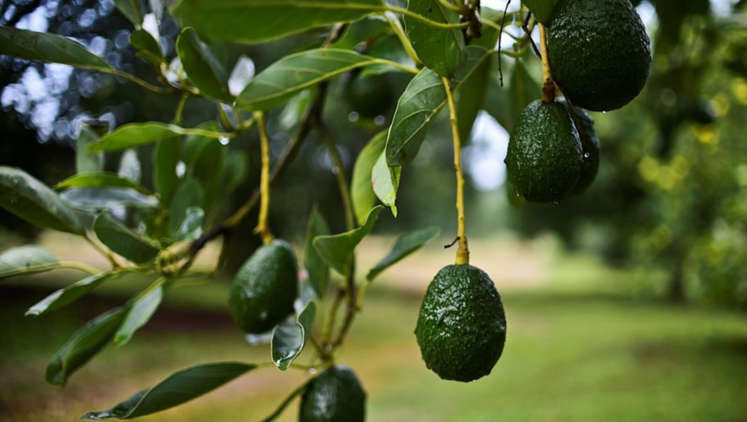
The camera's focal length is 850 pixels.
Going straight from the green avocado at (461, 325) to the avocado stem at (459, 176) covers 11.4 centimetres.
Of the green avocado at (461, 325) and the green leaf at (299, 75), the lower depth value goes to the green avocado.
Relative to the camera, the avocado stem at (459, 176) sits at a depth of 65.4 centimetres.
